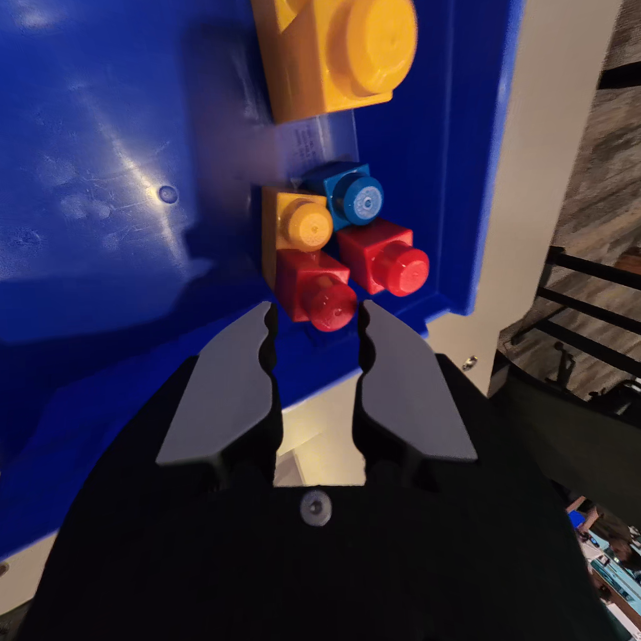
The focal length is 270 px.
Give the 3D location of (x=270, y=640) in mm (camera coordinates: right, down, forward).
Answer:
(-7, 44, 37)

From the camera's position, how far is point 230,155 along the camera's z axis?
6.48 inches

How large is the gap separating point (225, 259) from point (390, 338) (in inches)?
5.59

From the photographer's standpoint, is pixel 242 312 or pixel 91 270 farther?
pixel 242 312

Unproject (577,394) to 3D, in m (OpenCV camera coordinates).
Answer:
(3.132, 0.899, 3.283)

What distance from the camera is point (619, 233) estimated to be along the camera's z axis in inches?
72.07

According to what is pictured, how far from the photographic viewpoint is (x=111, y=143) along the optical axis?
0.141m

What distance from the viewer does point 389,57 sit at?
3.48 inches

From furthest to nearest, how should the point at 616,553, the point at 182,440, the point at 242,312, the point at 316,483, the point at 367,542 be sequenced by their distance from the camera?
the point at 616,553 → the point at 316,483 → the point at 242,312 → the point at 182,440 → the point at 367,542

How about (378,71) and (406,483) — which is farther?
(378,71)

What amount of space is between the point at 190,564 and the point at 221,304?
0.183m

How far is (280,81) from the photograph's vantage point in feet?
0.444

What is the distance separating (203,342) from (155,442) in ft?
0.462

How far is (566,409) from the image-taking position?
2.428 ft

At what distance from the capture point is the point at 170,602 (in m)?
0.040

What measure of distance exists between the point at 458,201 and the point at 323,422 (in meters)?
0.287

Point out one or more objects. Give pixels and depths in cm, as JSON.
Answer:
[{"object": "large orange block", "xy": [346, 51], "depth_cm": 8.7}, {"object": "blue bin", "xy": [104, 173], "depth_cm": 14.6}, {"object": "orange two-stud block", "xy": [301, 222], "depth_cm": 14.4}, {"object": "loose red block", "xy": [381, 257], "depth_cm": 14.8}, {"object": "blue block", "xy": [354, 198], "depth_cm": 14.9}, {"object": "red one-stud block", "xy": [312, 281], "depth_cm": 13.9}]

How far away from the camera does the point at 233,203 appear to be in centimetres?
17.9
